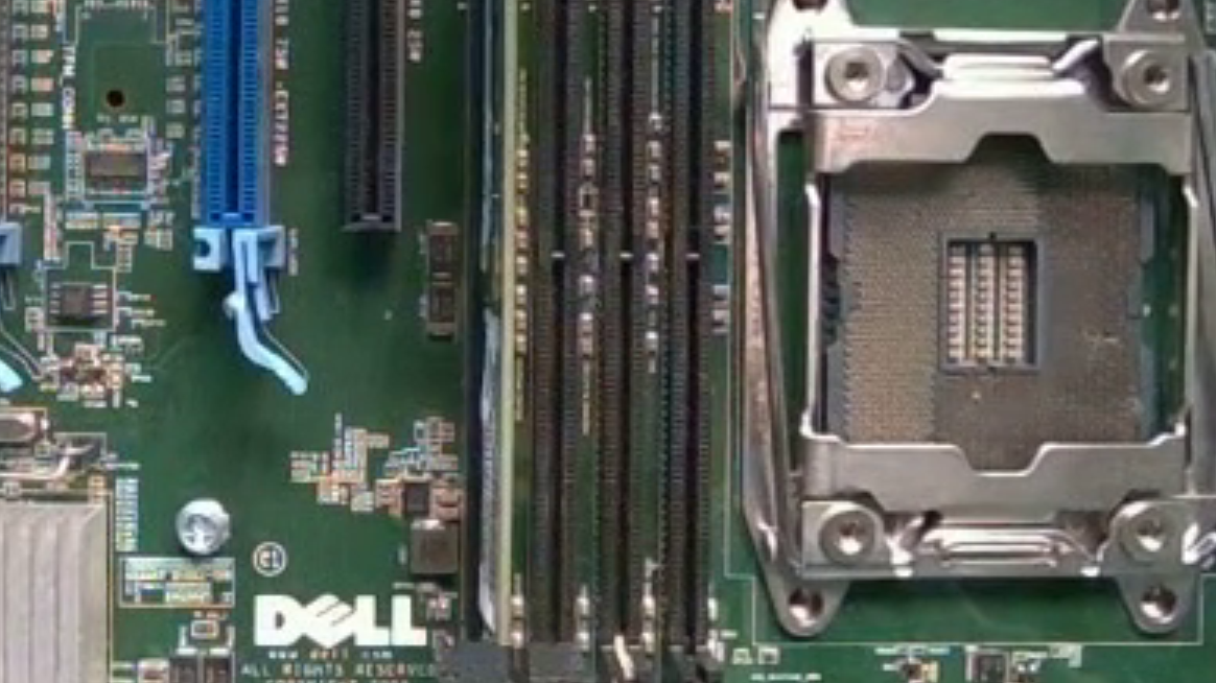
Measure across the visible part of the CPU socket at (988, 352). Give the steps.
True span ≈ 8.3 cm
Opposite edges: (988, 36), (988, 578)
Span in the image = 578 − 36 = 542 px
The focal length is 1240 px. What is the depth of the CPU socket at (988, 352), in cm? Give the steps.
Distance from the camera = focal length × true span / span in the image = 1240 × 8.3 / 542 = 19.0 cm
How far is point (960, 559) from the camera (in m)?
0.187
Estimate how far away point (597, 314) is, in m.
0.190
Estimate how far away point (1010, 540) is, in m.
0.187
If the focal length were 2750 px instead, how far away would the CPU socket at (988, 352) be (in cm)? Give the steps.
Distance from the camera = focal length × true span / span in the image = 2750 × 8.3 / 542 = 42.1 cm
